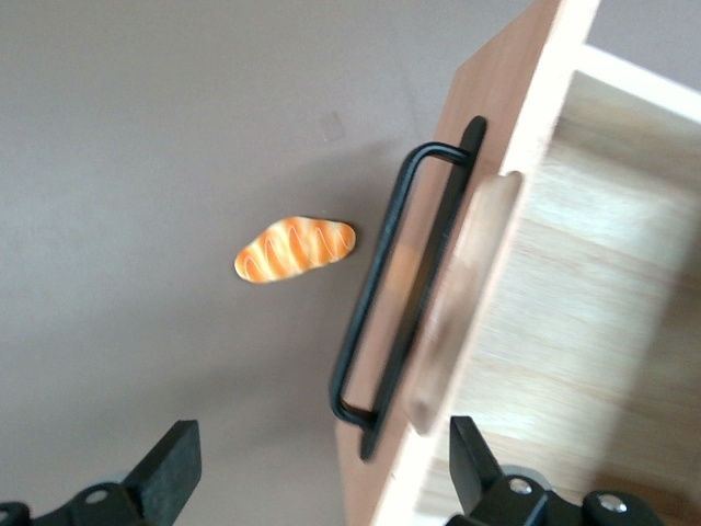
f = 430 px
Lining the jaws up with the small bread-shaped toy located at (294, 250) requires a translation of 5.0 centimeters left and 2.3 centimeters up.
